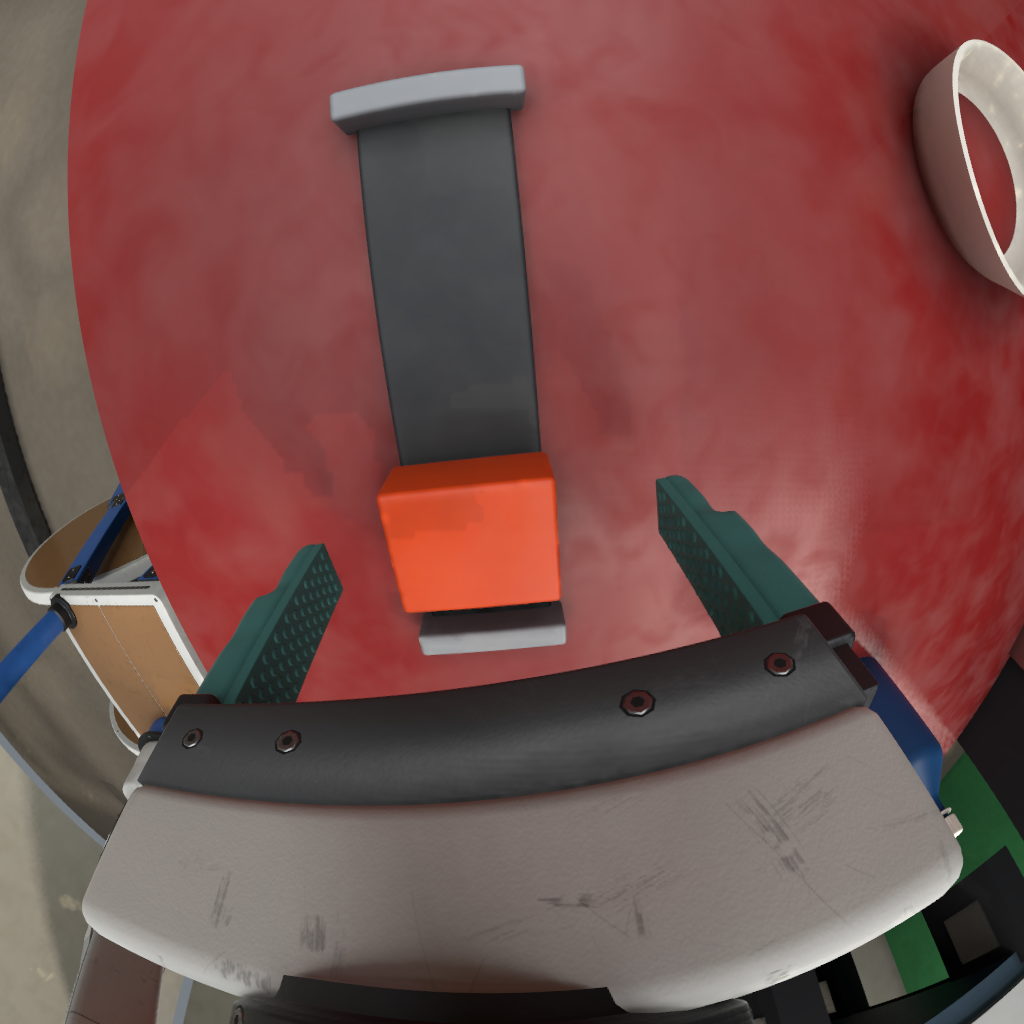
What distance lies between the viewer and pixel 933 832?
0.085 ft

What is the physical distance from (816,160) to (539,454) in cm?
17.5

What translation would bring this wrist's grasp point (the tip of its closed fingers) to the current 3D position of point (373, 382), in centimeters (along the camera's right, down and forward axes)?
(-4.5, -5.7, 1.5)

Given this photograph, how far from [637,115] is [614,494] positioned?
152mm

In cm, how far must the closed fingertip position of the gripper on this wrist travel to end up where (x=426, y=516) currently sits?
2.2

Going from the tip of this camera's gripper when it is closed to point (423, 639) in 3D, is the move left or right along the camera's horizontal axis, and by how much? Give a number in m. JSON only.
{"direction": "left", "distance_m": 0.031}

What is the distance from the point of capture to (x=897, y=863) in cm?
2.5

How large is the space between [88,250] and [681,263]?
25.8 cm

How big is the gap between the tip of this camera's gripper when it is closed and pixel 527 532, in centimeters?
1.3

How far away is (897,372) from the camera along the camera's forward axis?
0.546 ft

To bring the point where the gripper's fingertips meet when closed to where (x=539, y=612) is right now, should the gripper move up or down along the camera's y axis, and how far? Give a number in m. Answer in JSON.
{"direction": "down", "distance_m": 0.036}

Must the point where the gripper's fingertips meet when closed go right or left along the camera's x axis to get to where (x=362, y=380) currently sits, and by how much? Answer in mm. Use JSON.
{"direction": "left", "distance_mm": 49}

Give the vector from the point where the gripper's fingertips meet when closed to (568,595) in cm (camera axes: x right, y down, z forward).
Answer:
(3.3, 3.0, 5.9)

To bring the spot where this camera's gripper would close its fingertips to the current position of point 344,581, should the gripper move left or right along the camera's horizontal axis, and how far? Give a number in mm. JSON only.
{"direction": "left", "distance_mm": 70}

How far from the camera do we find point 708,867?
0.110 feet

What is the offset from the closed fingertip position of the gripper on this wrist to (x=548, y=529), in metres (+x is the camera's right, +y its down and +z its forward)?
(0.019, -0.003, 0.001)

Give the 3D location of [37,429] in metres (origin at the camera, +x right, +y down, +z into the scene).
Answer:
(-1.750, -0.304, 1.083)

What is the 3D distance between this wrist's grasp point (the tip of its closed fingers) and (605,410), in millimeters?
68

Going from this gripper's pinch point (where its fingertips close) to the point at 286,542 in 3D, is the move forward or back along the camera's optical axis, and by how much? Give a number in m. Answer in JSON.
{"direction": "forward", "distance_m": 0.043}

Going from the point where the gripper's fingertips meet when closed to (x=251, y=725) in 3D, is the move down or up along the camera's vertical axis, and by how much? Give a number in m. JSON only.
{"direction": "down", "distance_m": 0.026}
